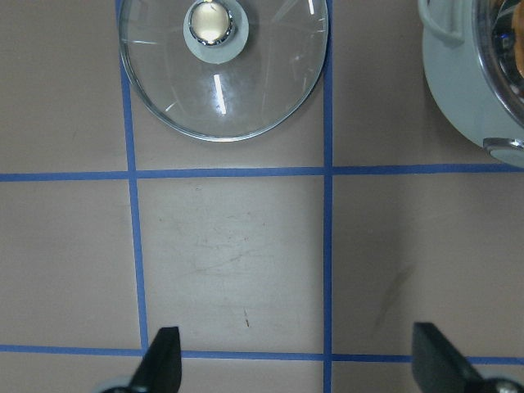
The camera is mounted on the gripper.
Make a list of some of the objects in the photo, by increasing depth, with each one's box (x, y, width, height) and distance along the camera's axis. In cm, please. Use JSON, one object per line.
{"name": "white pot", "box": [418, 0, 106, 168], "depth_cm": 32.6}
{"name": "clear glass lid", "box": [119, 0, 209, 141], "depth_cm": 43.9}

